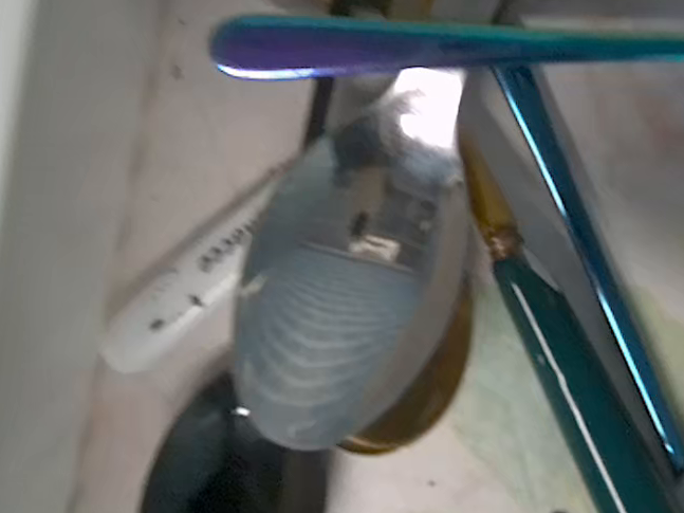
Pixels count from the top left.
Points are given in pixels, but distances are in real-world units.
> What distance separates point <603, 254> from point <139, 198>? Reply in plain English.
Around 10.6cm.
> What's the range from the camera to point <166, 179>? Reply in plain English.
About 16.8cm from the camera.
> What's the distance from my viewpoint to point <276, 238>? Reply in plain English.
Maybe 13.7cm.
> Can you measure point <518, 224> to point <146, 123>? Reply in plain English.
They're about 8.7cm apart.
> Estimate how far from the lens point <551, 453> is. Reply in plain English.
16.8cm.
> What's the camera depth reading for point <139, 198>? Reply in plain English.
Point <139, 198> sits about 17.1cm away.
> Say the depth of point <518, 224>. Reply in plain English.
15.6cm from the camera.
